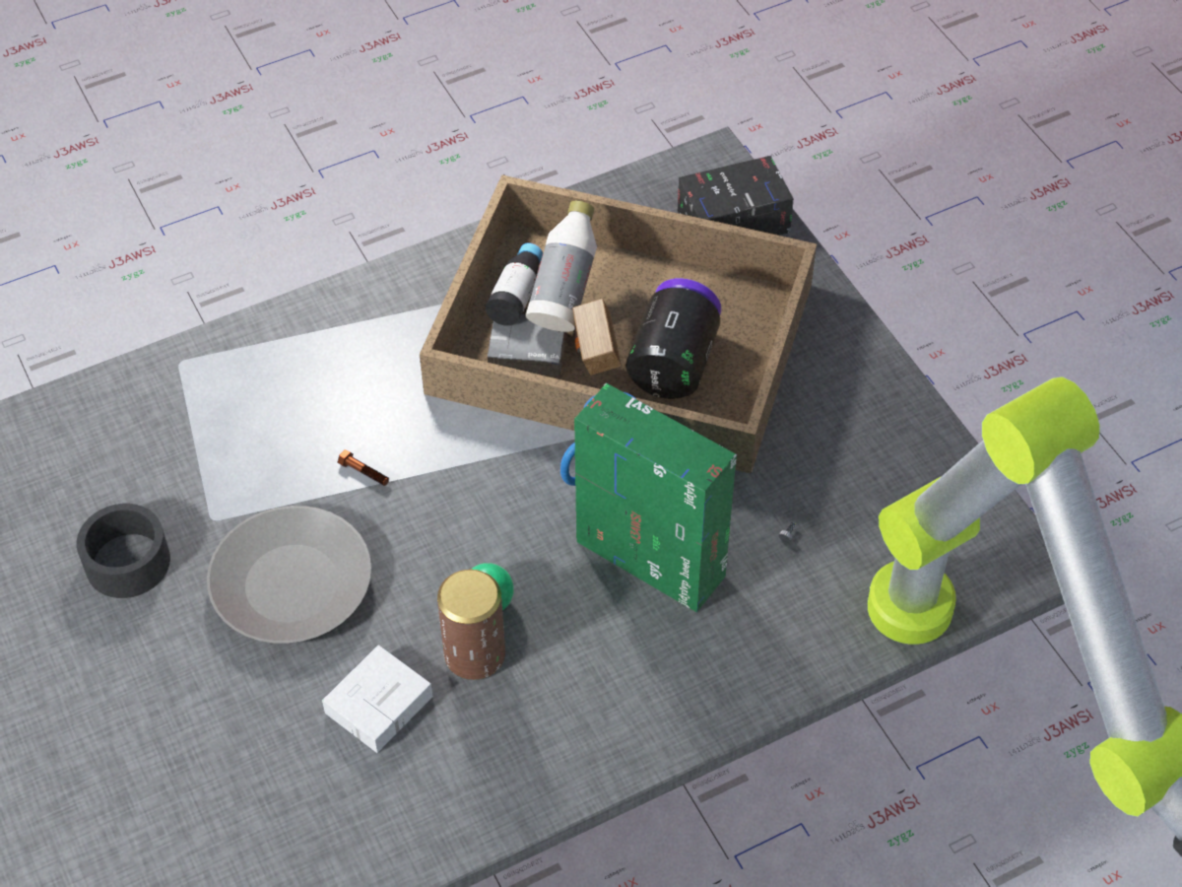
Please report the distance between the lens and the bottle at pixel [514, 286]. No need to be exact.
2.4 m
Estimate the distance from the camera to the spot at [514, 171]. No need to be exact.
3.6 m
The plate at pixel [289, 574] — depth? No need to be exact.
2.2 m
What is the depth value of the block at pixel [596, 336]? No need to be exact.
2.3 m
How far does the camera sit from the bolt at pixel [361, 467]? No need to be exact.
2.3 m
Determine the distance from the bottle at pixel [514, 286] to the plate at pixel [289, 574]. No need to be exact.
0.4 m
